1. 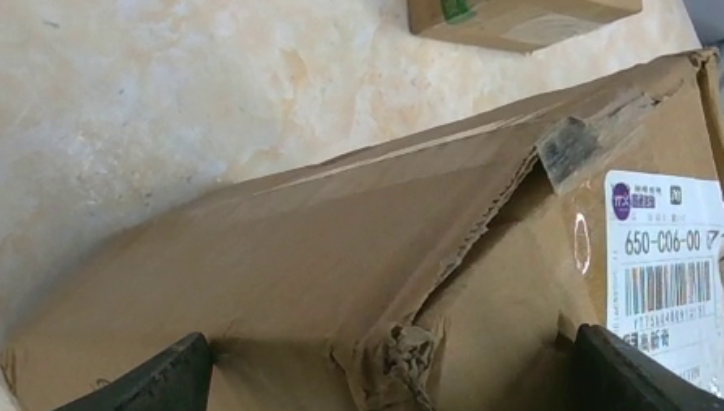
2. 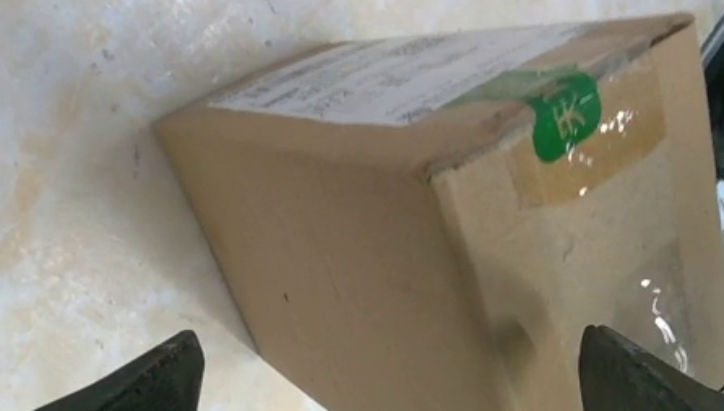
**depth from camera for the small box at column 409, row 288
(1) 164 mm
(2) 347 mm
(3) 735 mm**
(1)

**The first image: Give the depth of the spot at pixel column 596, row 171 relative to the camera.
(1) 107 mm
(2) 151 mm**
(2)

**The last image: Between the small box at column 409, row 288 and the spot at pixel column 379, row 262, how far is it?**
12 mm

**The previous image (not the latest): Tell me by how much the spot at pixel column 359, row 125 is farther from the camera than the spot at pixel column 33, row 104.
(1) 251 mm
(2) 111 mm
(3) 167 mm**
(2)

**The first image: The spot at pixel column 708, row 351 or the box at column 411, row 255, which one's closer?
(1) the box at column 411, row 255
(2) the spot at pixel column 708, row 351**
(1)

